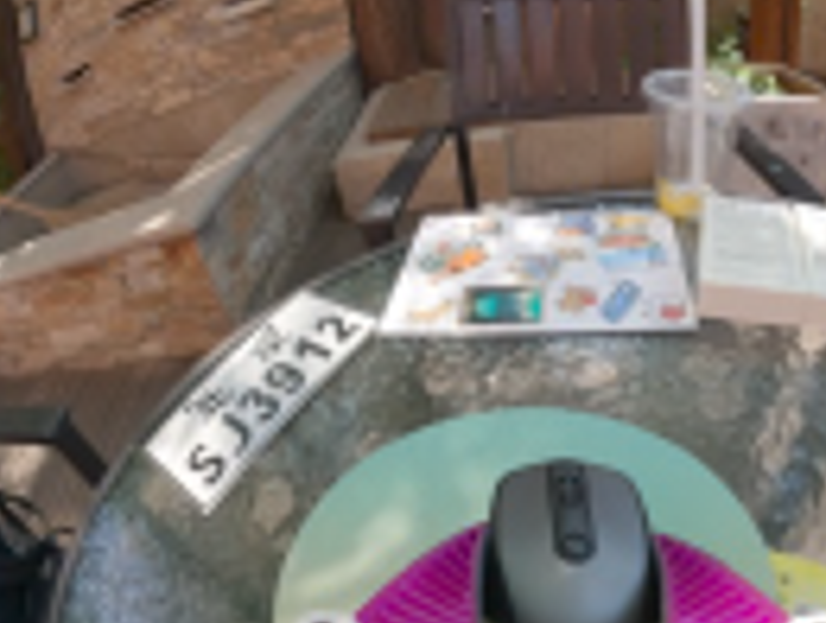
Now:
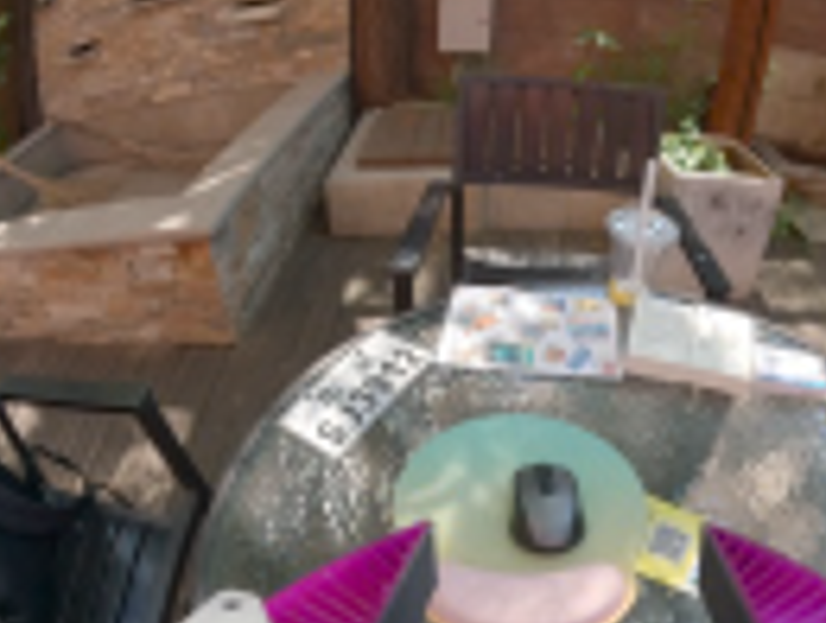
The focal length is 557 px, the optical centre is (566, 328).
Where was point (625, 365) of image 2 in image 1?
[699, 304]
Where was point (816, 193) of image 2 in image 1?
out of view
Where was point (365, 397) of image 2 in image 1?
[262, 400]
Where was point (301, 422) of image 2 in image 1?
[171, 449]
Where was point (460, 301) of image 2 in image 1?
[428, 237]
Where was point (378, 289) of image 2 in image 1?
hidden
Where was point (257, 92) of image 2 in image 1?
[260, 86]
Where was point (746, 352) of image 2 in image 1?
out of view
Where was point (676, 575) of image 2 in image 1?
out of view
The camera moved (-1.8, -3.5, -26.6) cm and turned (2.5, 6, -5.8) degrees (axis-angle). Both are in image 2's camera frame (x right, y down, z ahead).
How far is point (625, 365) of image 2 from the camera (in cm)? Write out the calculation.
In image 1: (699, 304)
Lens distortion: small
Corrected for the turn = (699, 304) rotated by (-2.5, -6, 5.8) degrees = (639, 339)
Disparity in y = 339 − 365 = -26 px
Pixels from centre = 339 − 328 = 11 px
Depth = (focal length × move down − pixels from centre × move ahead) / disparity = (557 × (-3.5) − 11 × (-26.6)) / (-26) = (-1949.5 − (-292.6)) / (-26) = -1656.9 / (-26) = 63.7 cm
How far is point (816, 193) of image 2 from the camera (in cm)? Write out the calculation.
In image 1: out of view, so can't triangulate
Depth by eye ≈ 301.7 cm
